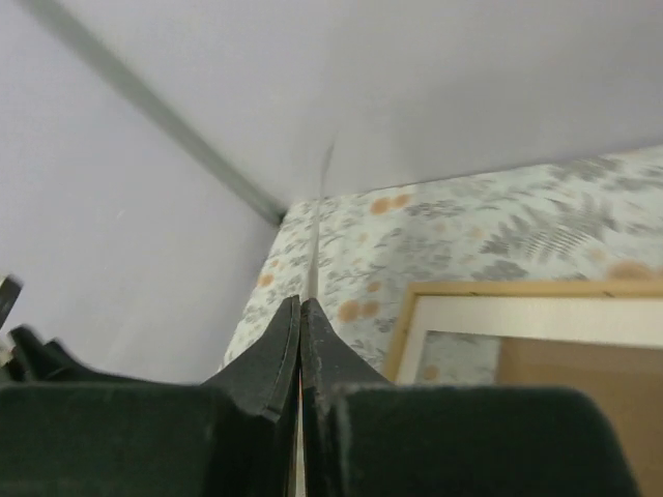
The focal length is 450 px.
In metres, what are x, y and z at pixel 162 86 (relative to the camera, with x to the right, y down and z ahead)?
(-0.282, -0.270, 0.729)

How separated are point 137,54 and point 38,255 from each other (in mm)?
342

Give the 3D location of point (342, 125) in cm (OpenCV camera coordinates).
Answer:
(1.5, -18.9, 69.4)

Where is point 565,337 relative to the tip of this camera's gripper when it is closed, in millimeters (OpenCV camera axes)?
(260, 75, 344)

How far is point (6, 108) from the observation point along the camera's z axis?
23.67 inches

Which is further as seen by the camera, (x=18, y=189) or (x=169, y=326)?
(x=169, y=326)

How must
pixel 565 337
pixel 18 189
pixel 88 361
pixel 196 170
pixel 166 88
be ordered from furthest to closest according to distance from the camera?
pixel 196 170 > pixel 166 88 > pixel 88 361 > pixel 18 189 > pixel 565 337

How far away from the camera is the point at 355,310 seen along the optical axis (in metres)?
0.68

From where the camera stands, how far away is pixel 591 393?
45.0cm

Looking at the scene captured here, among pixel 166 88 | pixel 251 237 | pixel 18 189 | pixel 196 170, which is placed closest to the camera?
pixel 18 189

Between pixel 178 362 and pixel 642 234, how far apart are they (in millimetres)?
717

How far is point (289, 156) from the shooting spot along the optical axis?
0.81 metres

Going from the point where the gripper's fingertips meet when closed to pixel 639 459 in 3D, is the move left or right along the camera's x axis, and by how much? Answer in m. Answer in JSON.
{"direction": "right", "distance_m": 0.278}

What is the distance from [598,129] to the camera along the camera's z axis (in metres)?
0.57

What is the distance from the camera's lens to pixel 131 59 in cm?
69.4

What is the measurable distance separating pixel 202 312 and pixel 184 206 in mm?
202

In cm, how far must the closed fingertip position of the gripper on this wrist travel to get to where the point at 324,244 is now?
66.3

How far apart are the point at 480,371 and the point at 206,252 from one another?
21.38 inches

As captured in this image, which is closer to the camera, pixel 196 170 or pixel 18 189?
pixel 18 189

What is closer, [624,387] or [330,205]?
[624,387]

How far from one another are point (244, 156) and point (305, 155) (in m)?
0.13

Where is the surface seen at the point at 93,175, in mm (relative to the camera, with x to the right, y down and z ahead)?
(-381, -117, 692)

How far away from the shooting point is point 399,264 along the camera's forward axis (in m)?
0.69

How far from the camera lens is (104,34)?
663mm

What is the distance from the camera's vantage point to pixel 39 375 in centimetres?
27.4

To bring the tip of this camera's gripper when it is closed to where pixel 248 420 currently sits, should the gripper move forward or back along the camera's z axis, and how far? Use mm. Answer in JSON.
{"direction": "back", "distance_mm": 108}

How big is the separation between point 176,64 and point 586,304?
64.5 cm
